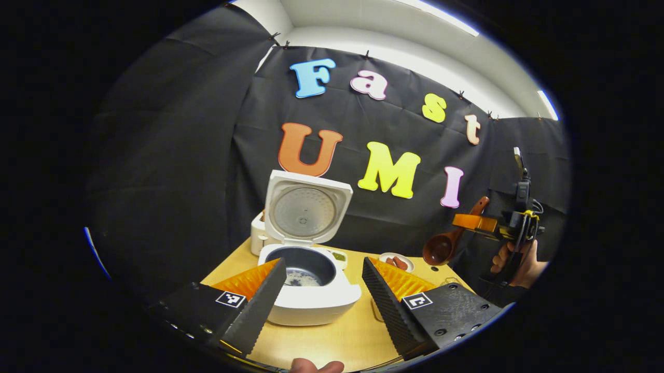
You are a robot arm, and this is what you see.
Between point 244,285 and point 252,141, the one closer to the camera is point 244,285.
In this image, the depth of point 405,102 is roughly 30.8in.
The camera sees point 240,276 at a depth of 3.7in.
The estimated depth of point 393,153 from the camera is 33.2in.
